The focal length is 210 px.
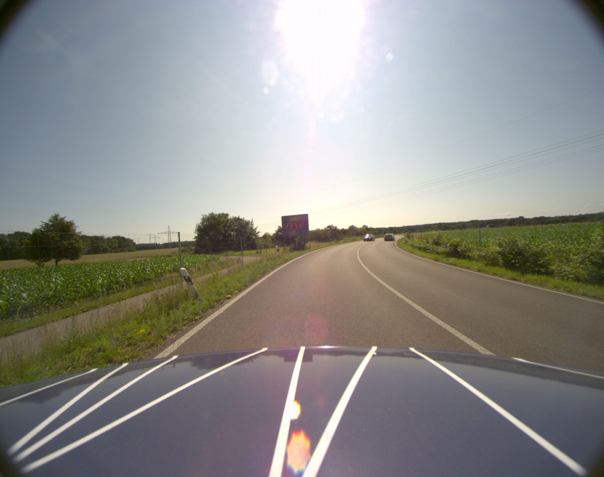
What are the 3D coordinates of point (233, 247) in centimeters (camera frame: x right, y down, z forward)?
(-1589, 147, 4812)

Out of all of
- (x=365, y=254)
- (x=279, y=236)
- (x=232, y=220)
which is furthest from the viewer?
(x=279, y=236)

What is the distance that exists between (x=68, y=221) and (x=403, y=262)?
4121 centimetres

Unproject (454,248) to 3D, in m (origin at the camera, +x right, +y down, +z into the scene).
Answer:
(9.17, 0.46, 12.88)

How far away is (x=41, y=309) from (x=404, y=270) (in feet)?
47.4

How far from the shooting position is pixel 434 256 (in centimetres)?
1482

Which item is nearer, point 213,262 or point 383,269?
point 383,269

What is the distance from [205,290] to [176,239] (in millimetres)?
1977

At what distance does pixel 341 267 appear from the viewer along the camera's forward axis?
11266 millimetres

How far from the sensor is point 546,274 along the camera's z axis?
7.63m

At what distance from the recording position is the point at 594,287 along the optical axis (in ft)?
20.3

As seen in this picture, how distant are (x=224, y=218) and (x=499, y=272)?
1806 inches

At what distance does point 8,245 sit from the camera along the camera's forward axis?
274cm

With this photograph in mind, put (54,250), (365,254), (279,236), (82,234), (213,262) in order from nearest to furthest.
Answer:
(365,254) → (213,262) → (54,250) → (82,234) → (279,236)

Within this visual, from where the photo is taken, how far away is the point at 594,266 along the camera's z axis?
6219 millimetres

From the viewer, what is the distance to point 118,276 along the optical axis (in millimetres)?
11957

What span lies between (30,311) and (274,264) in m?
9.49

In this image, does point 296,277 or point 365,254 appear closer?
point 296,277

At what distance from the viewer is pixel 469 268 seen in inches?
394

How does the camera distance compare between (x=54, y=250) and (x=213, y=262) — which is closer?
(x=213, y=262)

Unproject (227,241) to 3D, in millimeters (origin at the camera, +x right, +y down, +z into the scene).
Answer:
(-16413, 84, 45717)

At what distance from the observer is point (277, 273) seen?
9.90m

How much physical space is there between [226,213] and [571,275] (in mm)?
51963
